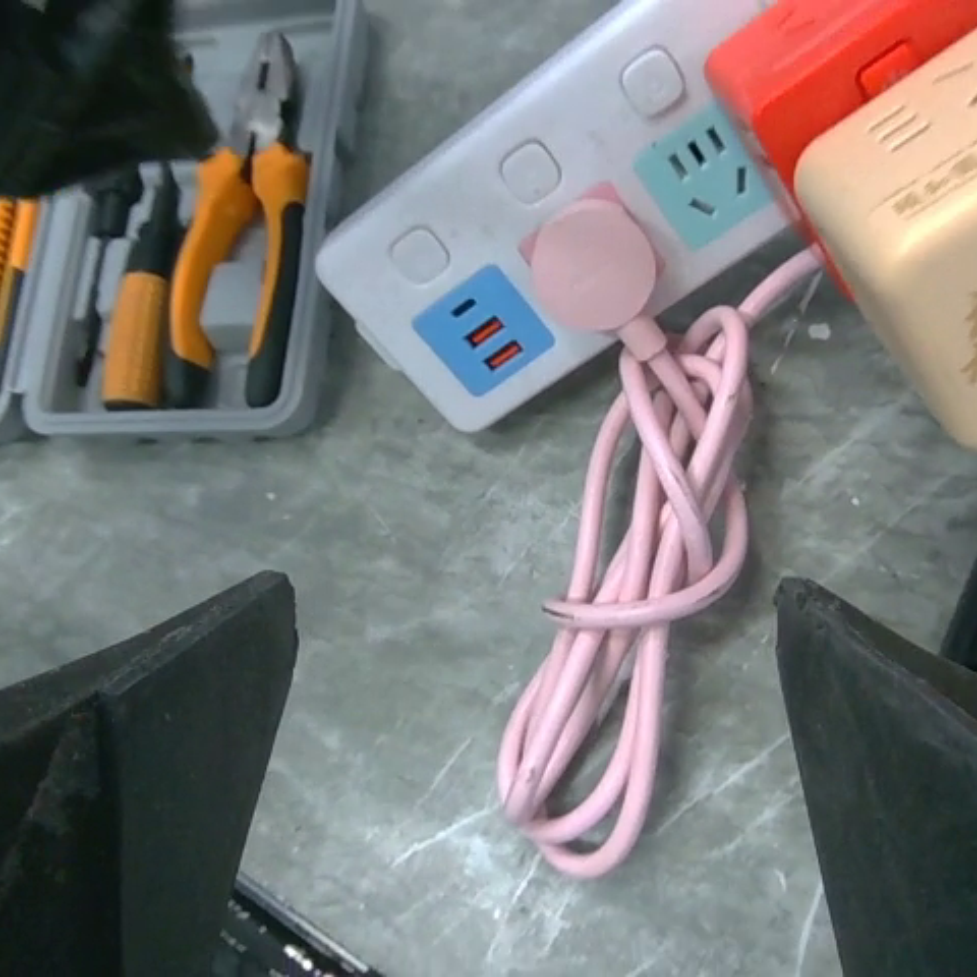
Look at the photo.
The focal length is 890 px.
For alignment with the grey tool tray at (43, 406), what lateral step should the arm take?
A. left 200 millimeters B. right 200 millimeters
A
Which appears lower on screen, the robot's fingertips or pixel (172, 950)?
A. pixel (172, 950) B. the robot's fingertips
A
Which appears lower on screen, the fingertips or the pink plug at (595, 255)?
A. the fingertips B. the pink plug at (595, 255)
A
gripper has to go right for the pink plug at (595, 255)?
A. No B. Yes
B
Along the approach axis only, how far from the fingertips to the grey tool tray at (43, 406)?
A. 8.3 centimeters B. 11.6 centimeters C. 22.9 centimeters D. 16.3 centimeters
D
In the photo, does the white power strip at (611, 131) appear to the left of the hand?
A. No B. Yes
A
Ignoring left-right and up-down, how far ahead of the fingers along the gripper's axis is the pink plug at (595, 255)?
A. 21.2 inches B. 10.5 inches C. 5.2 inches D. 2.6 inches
C
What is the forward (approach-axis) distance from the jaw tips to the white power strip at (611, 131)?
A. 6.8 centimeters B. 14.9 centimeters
B
